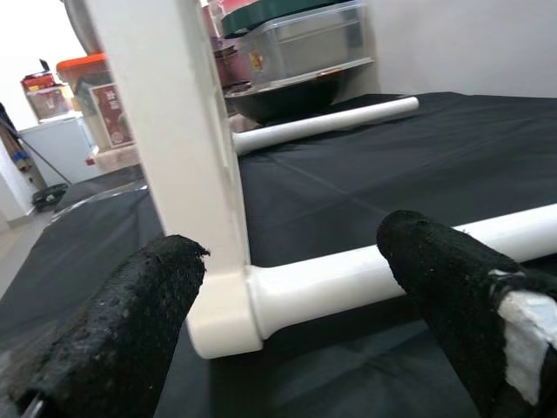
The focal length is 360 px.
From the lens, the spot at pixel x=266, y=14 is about 33.2 inches away.
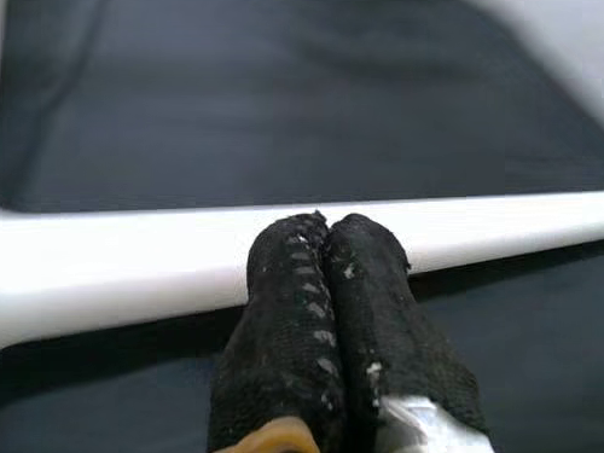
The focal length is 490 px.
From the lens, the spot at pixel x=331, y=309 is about 2.7 inches away.
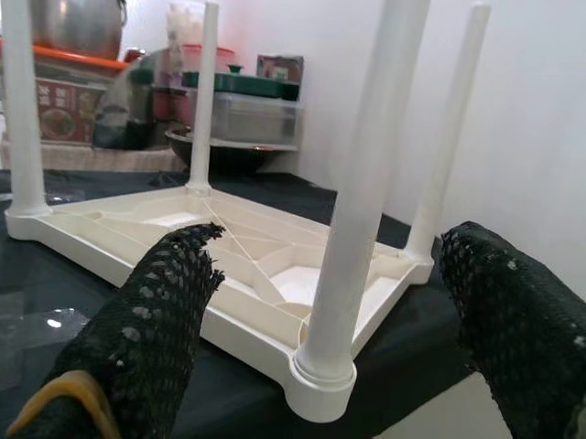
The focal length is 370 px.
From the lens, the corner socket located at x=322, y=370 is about 11.3 inches away.
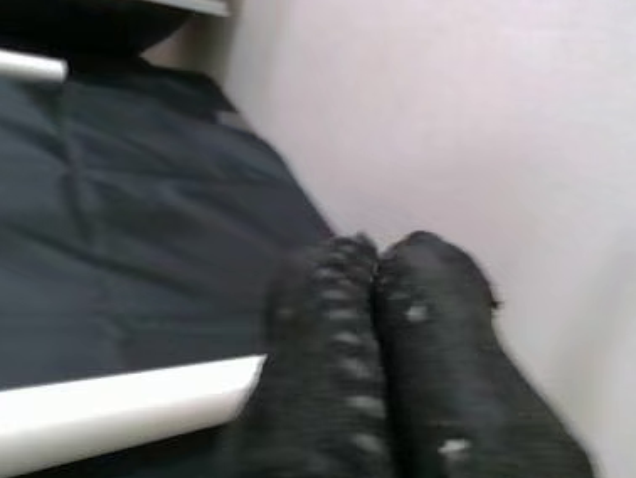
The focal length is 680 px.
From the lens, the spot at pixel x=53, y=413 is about 9.7 inches away.
